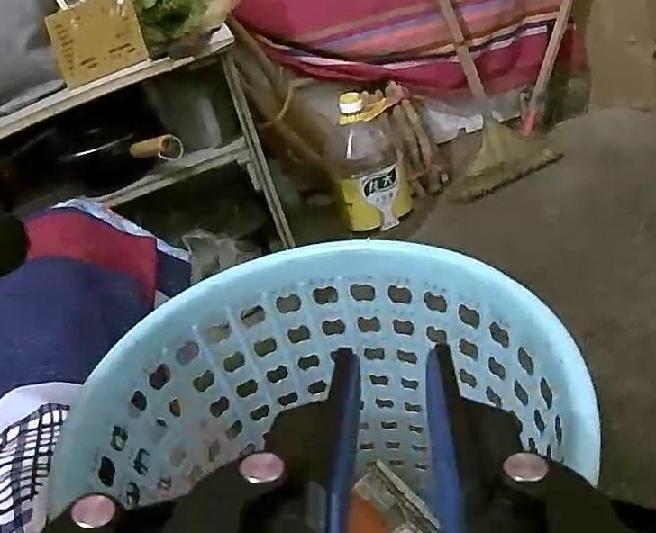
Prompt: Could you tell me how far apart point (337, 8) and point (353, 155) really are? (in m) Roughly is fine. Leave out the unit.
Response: 0.39

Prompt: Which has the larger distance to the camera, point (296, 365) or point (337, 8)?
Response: point (337, 8)

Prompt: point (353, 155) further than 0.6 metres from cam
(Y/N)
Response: Y

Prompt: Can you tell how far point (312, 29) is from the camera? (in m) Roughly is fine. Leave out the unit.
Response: 1.23

